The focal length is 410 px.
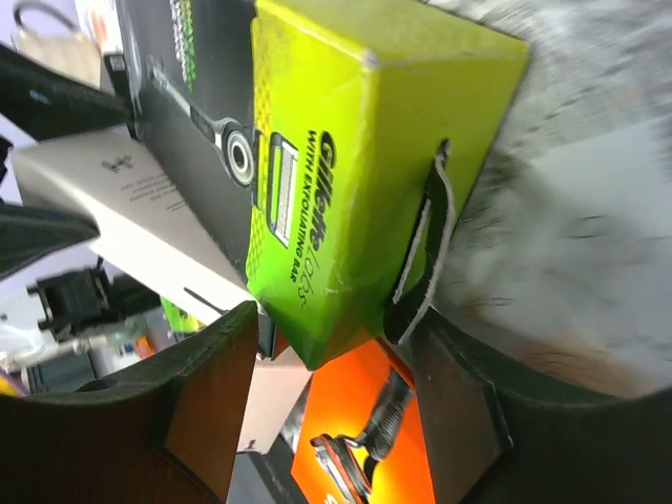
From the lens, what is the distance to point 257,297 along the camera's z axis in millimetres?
155

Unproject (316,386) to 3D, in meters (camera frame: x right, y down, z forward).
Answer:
(-0.010, 0.066, 0.210)

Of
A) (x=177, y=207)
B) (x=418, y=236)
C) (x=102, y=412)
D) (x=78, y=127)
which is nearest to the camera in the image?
(x=102, y=412)

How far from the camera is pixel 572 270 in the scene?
0.110 meters

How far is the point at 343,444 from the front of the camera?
0.204 m

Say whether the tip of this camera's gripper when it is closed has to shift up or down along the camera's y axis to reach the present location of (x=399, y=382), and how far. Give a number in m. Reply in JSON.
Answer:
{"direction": "down", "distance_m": 0.027}

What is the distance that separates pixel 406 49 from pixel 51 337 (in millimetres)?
540

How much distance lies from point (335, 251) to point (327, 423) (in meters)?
0.139

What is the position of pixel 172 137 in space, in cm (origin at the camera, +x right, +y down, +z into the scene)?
(-7.4, -5.4, 18.6)

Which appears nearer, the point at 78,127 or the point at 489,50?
the point at 489,50

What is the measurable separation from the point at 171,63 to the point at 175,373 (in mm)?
132

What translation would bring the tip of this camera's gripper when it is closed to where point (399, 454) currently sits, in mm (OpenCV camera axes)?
(27, 60, 15)

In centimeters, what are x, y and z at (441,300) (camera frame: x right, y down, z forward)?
(3.9, 1.7, 15.4)

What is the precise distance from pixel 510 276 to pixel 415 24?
0.251 ft

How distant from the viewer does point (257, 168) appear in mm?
127

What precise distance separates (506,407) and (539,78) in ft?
0.272

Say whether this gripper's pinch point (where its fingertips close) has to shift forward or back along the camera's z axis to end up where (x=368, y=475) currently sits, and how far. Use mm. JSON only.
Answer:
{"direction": "forward", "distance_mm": 43}

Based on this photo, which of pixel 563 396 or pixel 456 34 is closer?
pixel 563 396

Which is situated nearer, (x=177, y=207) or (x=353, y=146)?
(x=353, y=146)

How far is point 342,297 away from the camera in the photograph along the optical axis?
11.4 centimetres

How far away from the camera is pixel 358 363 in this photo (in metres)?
0.171

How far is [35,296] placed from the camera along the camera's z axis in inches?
18.51

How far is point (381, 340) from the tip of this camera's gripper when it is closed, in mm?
25

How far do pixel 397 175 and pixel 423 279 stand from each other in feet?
0.107

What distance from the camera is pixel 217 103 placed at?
0.452ft

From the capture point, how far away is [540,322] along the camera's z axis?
12.3cm

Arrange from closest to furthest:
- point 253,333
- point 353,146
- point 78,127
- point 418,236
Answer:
point 353,146 < point 418,236 < point 253,333 < point 78,127
